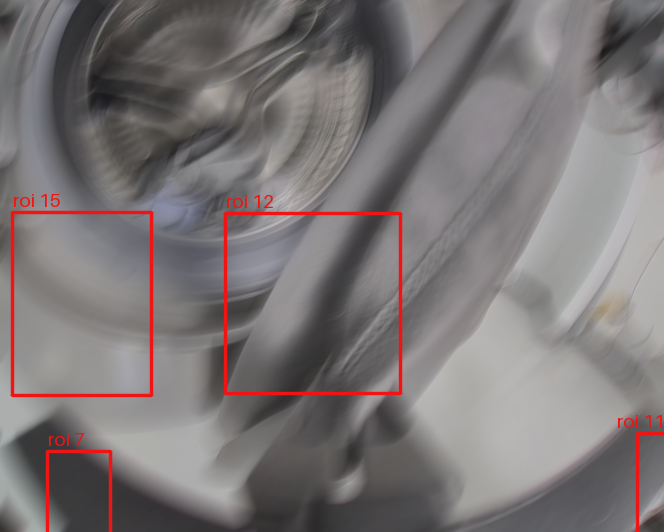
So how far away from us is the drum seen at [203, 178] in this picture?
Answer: 20.8 cm
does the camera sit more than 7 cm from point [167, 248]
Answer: yes
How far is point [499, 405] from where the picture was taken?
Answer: 51.5 cm
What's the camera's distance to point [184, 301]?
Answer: 16.5 cm
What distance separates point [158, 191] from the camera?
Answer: 21.0 cm
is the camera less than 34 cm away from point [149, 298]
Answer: yes
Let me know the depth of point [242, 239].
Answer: 23.4 cm
